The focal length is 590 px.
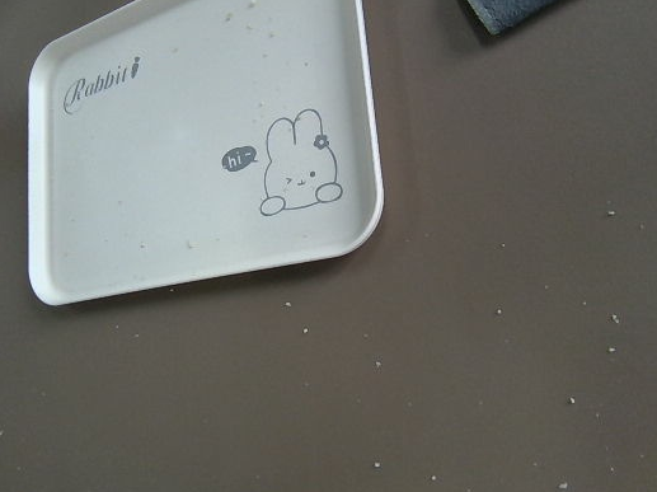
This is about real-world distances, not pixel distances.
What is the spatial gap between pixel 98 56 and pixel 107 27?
0.96 inches

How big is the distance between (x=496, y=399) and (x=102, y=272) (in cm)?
30.0

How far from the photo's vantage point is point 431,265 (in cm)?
32.6

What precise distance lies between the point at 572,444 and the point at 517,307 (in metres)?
0.069

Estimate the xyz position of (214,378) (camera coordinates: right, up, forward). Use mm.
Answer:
(-75, -87, 387)

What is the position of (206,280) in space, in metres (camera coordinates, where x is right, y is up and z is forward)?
(-0.083, -0.023, 0.399)

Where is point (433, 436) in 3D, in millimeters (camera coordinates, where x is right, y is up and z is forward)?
(56, -102, 315)

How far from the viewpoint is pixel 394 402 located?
0.328 metres

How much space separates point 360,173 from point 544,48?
12.0 cm

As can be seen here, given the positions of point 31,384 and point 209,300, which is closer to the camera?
point 209,300

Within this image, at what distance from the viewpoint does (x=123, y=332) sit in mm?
430

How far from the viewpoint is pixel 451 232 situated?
1.058 feet

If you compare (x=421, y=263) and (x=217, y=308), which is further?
(x=217, y=308)

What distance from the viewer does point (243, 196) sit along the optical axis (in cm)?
39.0

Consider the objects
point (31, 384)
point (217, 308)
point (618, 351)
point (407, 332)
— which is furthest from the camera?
point (31, 384)

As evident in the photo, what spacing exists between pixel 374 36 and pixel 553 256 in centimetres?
17.0

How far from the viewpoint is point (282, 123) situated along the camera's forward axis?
382 mm

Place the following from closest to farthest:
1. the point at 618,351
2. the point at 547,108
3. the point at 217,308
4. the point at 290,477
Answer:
the point at 618,351, the point at 547,108, the point at 290,477, the point at 217,308

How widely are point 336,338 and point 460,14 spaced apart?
20.0 centimetres

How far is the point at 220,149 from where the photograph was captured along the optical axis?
40.3 cm

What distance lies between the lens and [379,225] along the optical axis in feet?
1.126

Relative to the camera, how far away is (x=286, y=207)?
37.3cm
